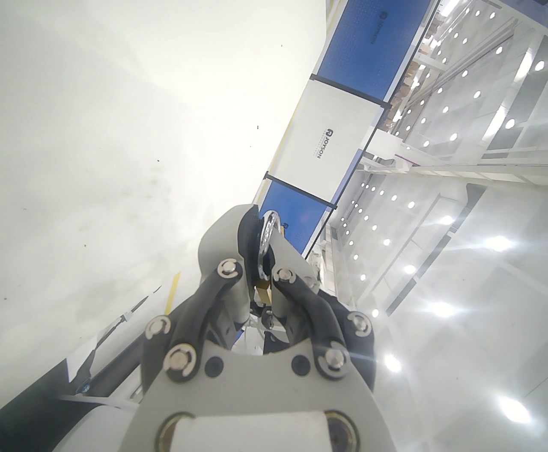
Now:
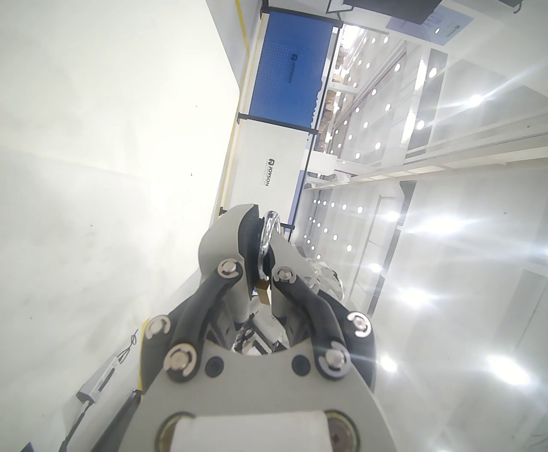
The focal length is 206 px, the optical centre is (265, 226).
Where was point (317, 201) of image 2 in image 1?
[365, 185]
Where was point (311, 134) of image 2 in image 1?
[383, 109]
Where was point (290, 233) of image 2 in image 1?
[330, 212]
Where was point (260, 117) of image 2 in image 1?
[329, 80]
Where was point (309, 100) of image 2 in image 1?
[389, 70]
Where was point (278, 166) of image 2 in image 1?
[335, 138]
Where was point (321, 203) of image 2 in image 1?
[369, 189]
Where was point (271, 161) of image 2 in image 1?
[330, 131]
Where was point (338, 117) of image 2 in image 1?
[415, 95]
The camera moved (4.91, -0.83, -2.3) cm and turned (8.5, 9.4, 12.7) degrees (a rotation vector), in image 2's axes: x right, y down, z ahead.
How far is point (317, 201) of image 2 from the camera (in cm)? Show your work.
In image 1: (365, 185)
Lens distortion: small
With the camera's turn undone = (365, 185) rotated by (-8.5, -9.4, -12.7) degrees = (317, 202)
Disparity in y = 202 - 201 = 1 px, too small to triangulate
Estimated depth ≈ 790.9 cm
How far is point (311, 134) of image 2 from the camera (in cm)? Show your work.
In image 1: (383, 109)
Lens distortion: small
With the camera's turn undone = (383, 109) rotated by (-8.5, -9.4, -12.7) degrees = (314, 136)
Disparity in x = 314 - 311 = 3 px, too small to triangulate
Estimated depth ≈ 292.9 cm
